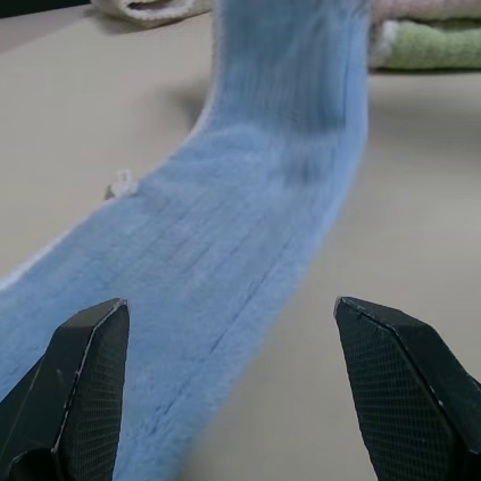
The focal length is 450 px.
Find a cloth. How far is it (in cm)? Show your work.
Location: (401, 44)
Opposite edges: (446, 22), (448, 69)
Size in pixels = √((448 - 446)² + (69 - 22)²) = 47 px
Physical size ≈ 3.7 cm
Depth = focal length · physical size / size in pixels = 450 · 3.7 / 47 = 35.4 cm
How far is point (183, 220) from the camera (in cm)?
22.4
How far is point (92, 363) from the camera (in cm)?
7.5
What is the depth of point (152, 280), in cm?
19.3
